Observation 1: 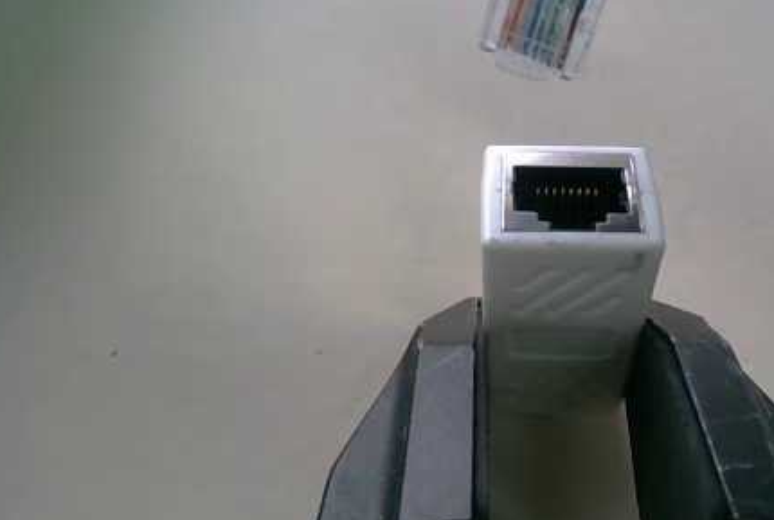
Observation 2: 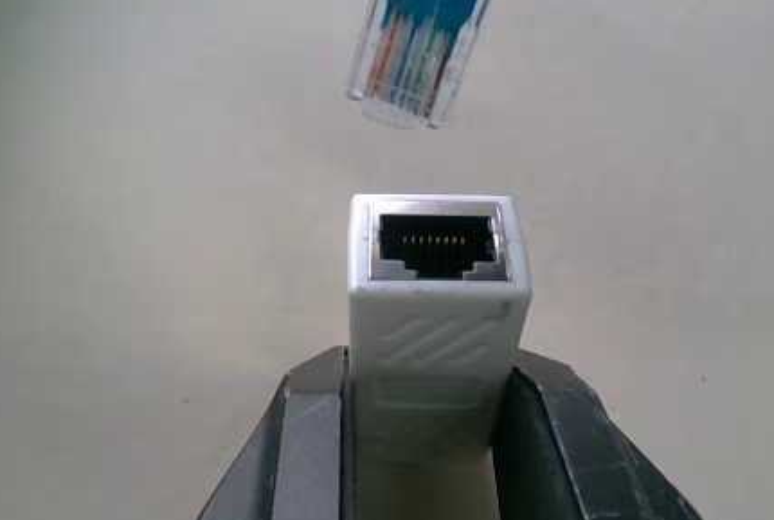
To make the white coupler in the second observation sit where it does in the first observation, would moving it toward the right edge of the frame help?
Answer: yes
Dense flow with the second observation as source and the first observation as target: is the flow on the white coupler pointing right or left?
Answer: right
